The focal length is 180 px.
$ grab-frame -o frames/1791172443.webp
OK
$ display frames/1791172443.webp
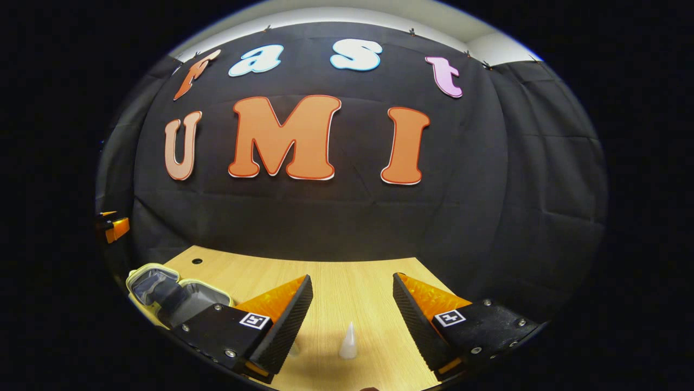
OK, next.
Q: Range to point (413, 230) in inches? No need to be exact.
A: roughly 27 inches
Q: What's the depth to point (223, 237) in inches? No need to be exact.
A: roughly 22 inches
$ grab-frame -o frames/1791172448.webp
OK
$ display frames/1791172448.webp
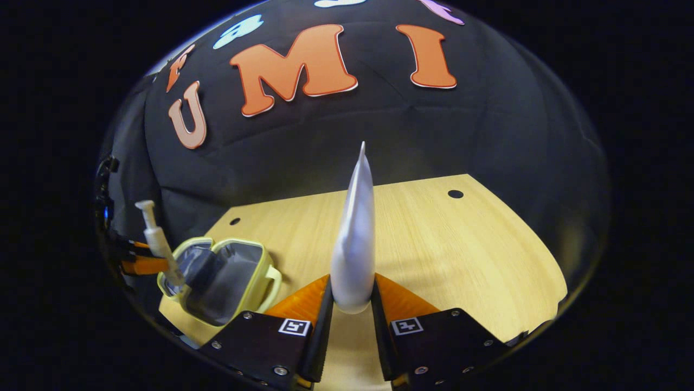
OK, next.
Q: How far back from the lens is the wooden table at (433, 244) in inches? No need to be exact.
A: roughly 14 inches
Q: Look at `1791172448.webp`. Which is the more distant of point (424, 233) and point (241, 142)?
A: point (241, 142)
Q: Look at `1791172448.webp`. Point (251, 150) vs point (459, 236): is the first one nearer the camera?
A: nope
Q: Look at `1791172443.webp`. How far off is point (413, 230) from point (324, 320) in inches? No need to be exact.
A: roughly 20 inches
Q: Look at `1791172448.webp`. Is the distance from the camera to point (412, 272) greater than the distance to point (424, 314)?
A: yep
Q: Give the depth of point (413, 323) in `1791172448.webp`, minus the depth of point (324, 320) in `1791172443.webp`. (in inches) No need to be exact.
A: -12 inches
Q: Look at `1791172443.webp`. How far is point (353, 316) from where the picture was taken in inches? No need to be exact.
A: roughly 15 inches
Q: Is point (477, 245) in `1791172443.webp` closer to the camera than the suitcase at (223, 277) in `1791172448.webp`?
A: nope
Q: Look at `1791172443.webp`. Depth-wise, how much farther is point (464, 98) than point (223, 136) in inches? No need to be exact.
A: roughly 3 inches
